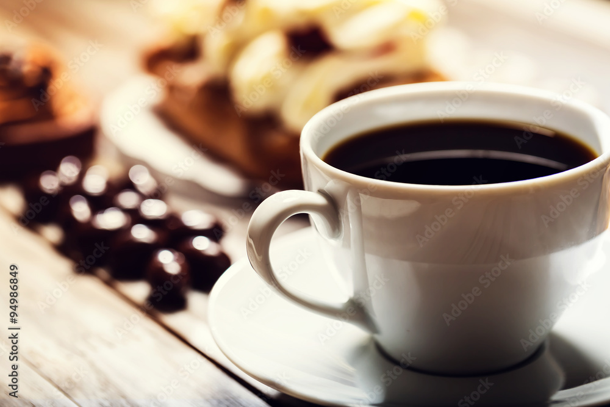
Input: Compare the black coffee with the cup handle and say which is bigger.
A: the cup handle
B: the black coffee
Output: B: the black coffee
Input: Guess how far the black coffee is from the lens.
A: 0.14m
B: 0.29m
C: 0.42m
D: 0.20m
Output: B: 0.29m
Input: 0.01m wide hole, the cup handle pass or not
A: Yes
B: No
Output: B: No
